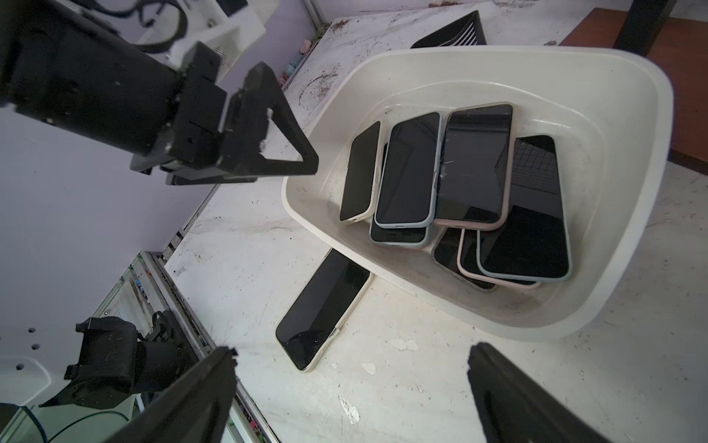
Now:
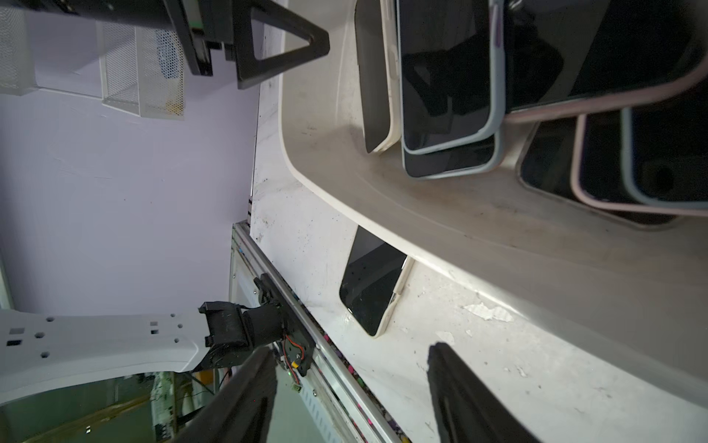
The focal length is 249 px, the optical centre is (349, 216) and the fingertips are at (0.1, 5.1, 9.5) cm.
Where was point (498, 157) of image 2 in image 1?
[425, 241]
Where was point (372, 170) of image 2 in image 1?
[339, 233]
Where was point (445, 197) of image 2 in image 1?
[389, 261]
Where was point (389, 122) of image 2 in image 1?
[368, 204]
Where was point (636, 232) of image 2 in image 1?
[480, 293]
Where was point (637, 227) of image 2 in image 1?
[480, 291]
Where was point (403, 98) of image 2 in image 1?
[379, 195]
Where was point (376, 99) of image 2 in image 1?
[359, 190]
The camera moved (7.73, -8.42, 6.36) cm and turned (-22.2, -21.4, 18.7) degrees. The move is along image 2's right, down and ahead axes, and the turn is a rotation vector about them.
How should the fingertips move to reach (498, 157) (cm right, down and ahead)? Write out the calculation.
In image 1: (425, 241)
Lens distortion: small, but non-square pixels can throw off triangulation
Depth by eye ≈ 15.2 cm
Right of the camera ≈ 9.1 cm
Down from the camera ≈ -3.4 cm
From the fingertips = (right, down, depth) - fingertips = (9.1, -3.4, 15.2) - (0.1, 5.1, 9.5) = (9.0, -8.5, 5.7) cm
Between the fingers? no
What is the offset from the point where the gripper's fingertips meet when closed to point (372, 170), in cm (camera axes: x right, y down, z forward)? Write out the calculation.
In image 1: (339, 233)
Lens distortion: small
Without the rotation = (339, 233) rotated by (22.2, 21.4, -18.7) degrees = (426, 118)
Shift in x = 426 - 372 = 54 px
Pixels from centre = 426 - 349 = 77 px
Depth = (focal length · move right - pixels from centre · move ahead) / shift = (249 · 7.73 - 77 · 6.36) / 54 = (1924.77 - 489.72) / 54 = 1435.05 / 54 = 26.6 cm
Right of the camera ≈ 2.4 cm
Down from the camera ≈ -4.6 cm
From the fingertips = (right, down, depth) - fingertips = (2.4, -4.6, 26.6) - (0.1, 5.1, 9.5) = (2.3, -9.7, 17.1) cm
Between the fingers? no
